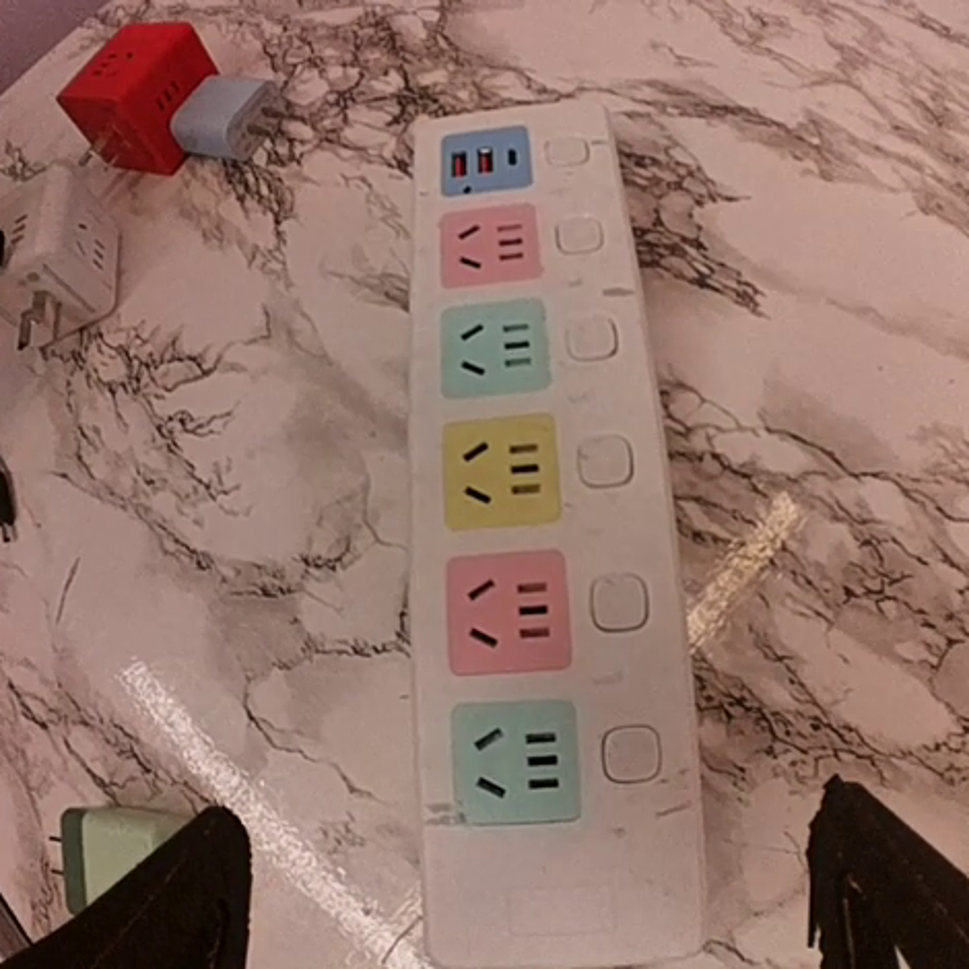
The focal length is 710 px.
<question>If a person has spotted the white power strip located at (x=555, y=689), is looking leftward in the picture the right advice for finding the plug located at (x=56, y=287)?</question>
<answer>Yes.</answer>
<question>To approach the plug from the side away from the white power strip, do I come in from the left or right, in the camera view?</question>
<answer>Left.</answer>
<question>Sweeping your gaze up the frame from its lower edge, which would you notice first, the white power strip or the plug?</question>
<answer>The white power strip.</answer>
